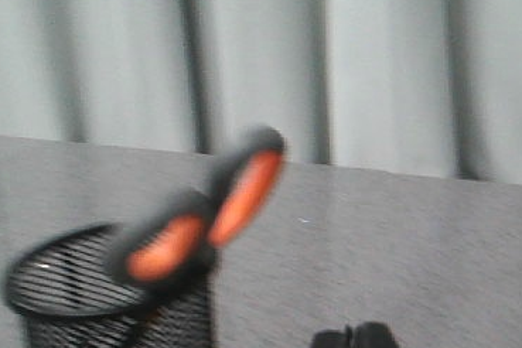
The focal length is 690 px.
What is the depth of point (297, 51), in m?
0.68
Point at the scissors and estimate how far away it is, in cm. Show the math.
Position in the image: (169, 246)
Endpoints: (120, 282), (283, 157)
Apparent size = √((283 − 120)² + (282 − 157)²) = 205 px
True size ≈ 6.9 cm
Distance from the camera = focal length × true size ÷ apparent size = 690 × 6.9 ÷ 205 = 23.2 cm
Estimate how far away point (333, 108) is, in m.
0.69
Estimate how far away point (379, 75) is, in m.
0.65
